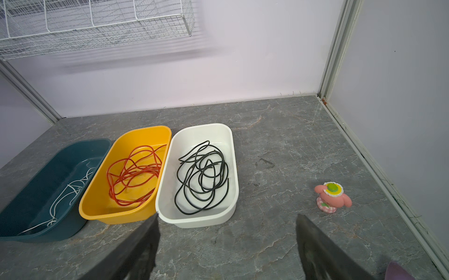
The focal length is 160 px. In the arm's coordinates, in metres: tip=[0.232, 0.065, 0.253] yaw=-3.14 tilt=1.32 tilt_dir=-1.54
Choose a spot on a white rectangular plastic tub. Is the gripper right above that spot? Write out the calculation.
White rectangular plastic tub: at (215, 132)
Where the gripper would land: below the image
Offset right in the image ~ -0.054 m
Offset up in the image ~ 0.308 m
Image right, in the arm's axes = (cos(yaw), sin(yaw)) = (cos(-3.14), sin(-3.14)) = (-1.000, -0.002)
Image up, in the arm's axes = (-sin(yaw), cos(yaw)) = (0.002, -1.000)
Move = offset right * image right + offset up * image up = -0.054 * (-1.000, -0.002) + 0.308 * (0.002, -1.000) = (0.055, -0.308) m
Target = tip + move = (0.232, 0.065) + (0.055, -0.308) = (0.287, -0.243) m
Distance to move = sqrt(0.055**2 + (-0.308)**2) = 0.313 m
Lined up (within 0.02 m)? 0.313 >= 0.02, so no
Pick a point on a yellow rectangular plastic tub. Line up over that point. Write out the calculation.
Yellow rectangular plastic tub: at (99, 207)
Where the gripper would land: below the image
Offset right in the image ~ -0.316 m
Offset up in the image ~ 0.129 m
Image right, in the arm's axes = (cos(yaw), sin(yaw)) = (cos(-3.14), sin(-3.14)) = (-1.000, -0.002)
Image up, in the arm's axes = (-sin(yaw), cos(yaw)) = (0.002, -1.000)
Move = offset right * image right + offset up * image up = -0.316 * (-1.000, -0.002) + 0.129 * (0.002, -1.000) = (0.316, -0.128) m
Target = tip + move = (0.232, 0.065) + (0.316, -0.128) = (0.548, -0.063) m
Distance to move = sqrt(0.316**2 + (-0.128)**2) = 0.341 m
Lined up to begin with (within 0.02 m)? 0.341 >= 0.02, so no
